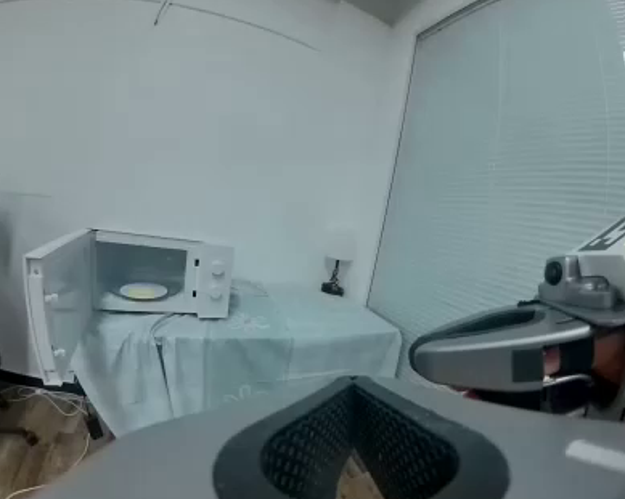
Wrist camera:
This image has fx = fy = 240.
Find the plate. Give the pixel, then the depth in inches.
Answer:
(142, 292), 29.0 inches
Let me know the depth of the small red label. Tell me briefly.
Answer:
This image doesn't seem to have a small red label in it.
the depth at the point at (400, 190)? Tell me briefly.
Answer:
It's 43.4 inches away.
